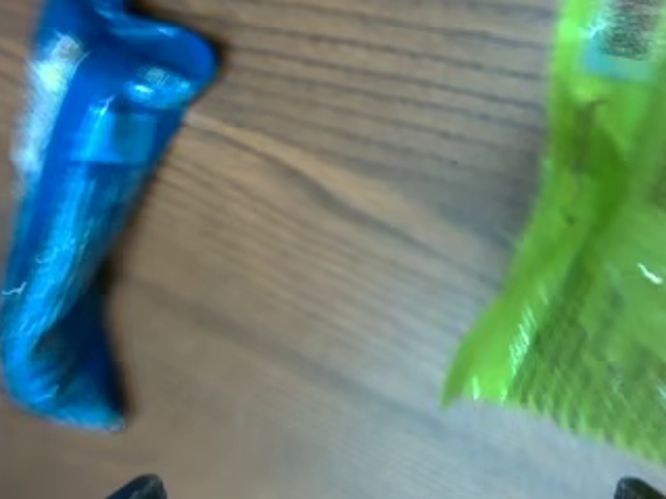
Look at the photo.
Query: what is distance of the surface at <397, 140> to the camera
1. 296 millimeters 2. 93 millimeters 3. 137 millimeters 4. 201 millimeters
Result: 4
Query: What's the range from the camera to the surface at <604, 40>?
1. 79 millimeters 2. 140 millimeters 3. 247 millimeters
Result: 2
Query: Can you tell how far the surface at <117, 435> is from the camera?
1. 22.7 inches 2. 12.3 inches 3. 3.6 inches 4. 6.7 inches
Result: 2
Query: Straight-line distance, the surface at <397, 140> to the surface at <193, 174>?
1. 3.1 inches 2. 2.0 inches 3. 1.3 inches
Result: 1
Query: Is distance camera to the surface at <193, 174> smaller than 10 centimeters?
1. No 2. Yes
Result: 1
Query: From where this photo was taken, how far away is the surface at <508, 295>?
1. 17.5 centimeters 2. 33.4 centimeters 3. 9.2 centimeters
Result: 1
